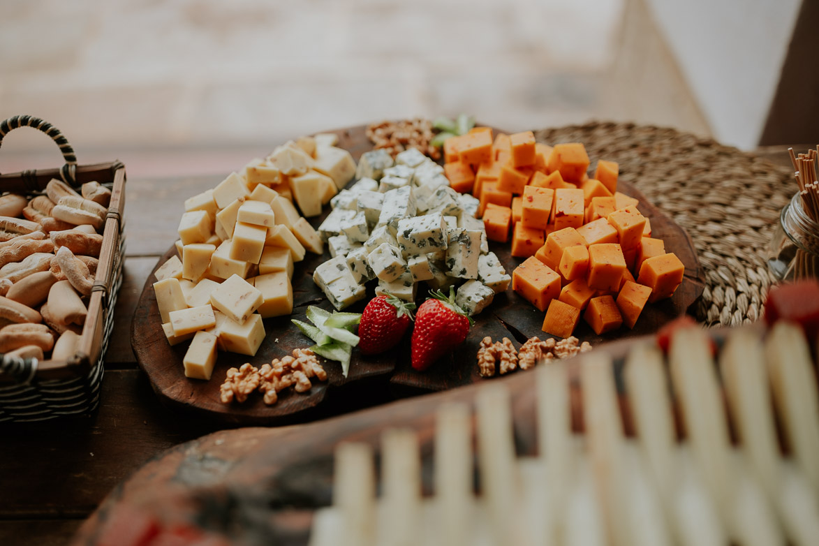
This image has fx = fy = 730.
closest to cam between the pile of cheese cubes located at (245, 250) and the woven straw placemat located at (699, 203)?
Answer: The pile of cheese cubes.
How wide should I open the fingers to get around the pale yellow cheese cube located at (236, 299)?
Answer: 23 millimeters.
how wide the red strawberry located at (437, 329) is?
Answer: 27 millimeters.
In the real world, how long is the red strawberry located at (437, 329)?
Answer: 45 millimeters.
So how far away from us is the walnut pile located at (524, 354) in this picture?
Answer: 382 millimeters.
